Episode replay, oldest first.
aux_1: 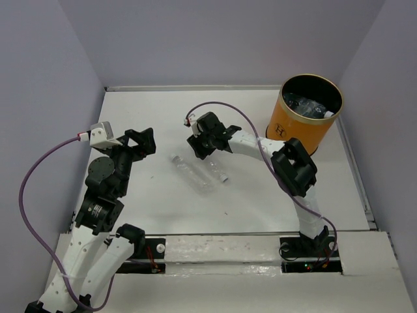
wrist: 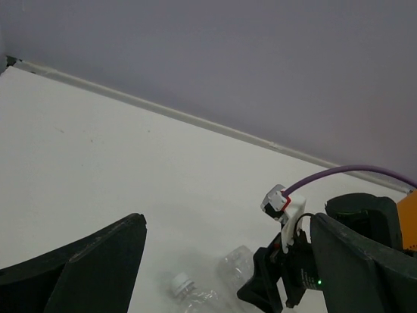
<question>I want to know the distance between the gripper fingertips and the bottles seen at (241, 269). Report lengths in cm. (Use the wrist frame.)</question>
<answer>38.2 cm</answer>
